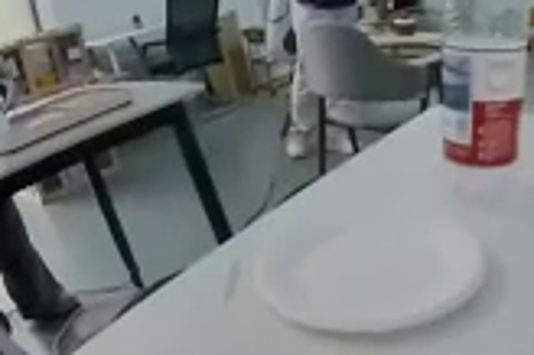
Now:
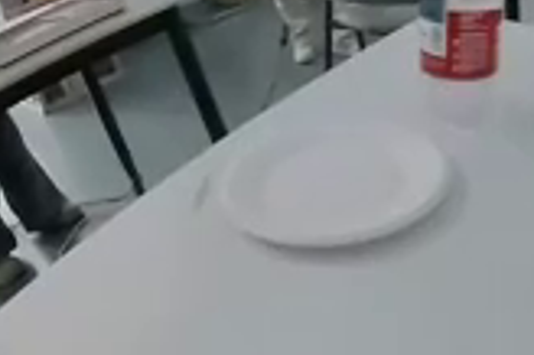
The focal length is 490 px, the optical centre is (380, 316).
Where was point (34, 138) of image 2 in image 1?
[34, 226]
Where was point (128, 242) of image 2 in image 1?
[157, 330]
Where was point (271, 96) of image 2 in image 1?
[274, 189]
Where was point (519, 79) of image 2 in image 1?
out of view
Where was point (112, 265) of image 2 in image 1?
[145, 353]
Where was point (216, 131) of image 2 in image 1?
[219, 223]
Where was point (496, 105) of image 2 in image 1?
[516, 190]
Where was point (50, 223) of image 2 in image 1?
[46, 311]
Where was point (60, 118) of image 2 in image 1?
[58, 208]
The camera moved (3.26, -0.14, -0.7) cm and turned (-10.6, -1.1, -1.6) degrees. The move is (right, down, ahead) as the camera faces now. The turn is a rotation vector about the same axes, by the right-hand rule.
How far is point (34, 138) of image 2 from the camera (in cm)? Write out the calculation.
Match in image 1: (34, 226)
Lens distortion: too large to triangulate
Depth by eye ≈ 222.7 cm
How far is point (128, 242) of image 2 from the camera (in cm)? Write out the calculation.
Match in image 1: (157, 330)
Lens distortion: too large to triangulate
Depth by eye ≈ 30.5 cm
